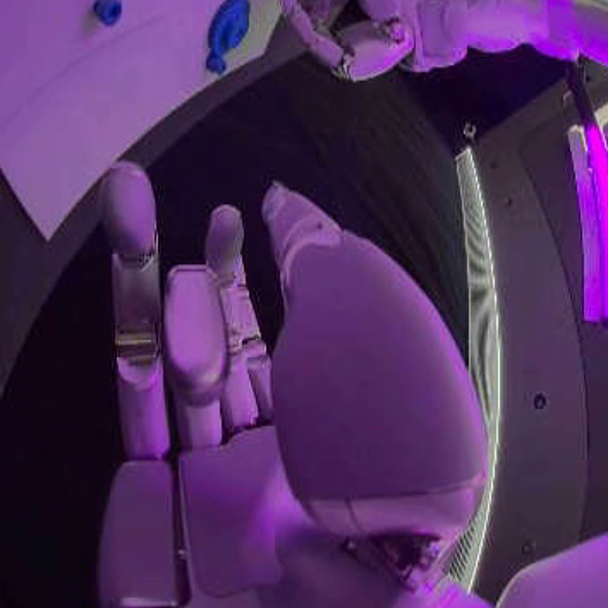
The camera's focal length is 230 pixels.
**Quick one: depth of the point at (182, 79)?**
18.3 centimetres

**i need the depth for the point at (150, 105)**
16.5 centimetres

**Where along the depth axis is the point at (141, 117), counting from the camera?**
16.4 centimetres

